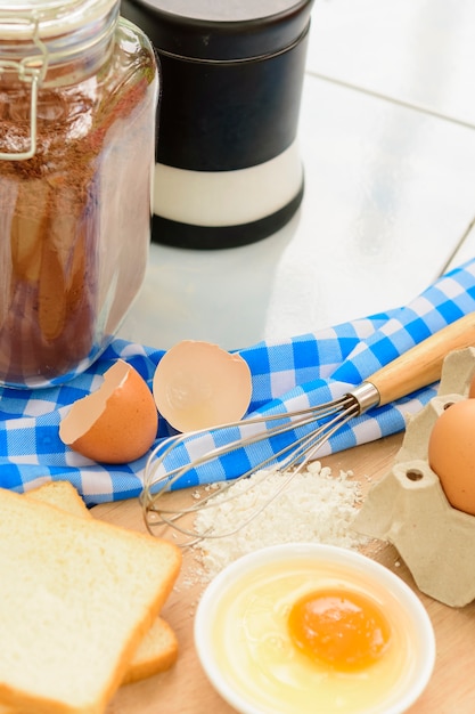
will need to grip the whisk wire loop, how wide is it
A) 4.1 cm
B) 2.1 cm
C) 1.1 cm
A)
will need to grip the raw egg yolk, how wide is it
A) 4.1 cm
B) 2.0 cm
A)
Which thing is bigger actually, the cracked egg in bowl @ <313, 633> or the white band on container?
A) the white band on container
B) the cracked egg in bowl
B)
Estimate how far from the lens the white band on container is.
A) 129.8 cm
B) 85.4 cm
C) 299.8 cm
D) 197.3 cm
B)
